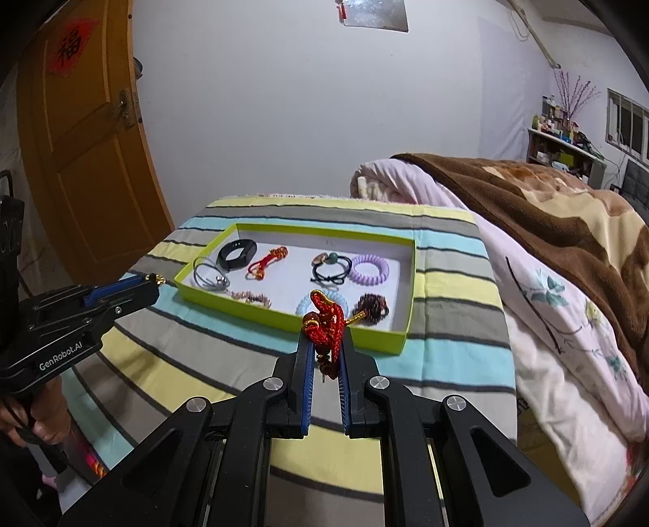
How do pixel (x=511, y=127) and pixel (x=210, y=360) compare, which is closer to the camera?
Pixel (x=210, y=360) sits closer.
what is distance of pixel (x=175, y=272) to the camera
About 34.8cm.
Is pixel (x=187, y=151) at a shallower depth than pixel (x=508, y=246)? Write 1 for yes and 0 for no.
0
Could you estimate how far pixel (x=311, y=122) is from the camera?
Approximately 116.9cm.
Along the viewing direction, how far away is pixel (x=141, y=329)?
The depth is 25.9cm.
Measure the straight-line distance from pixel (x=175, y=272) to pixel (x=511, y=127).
About 232.9cm, straight-line.
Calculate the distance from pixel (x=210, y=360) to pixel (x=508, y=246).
roughly 51.6cm
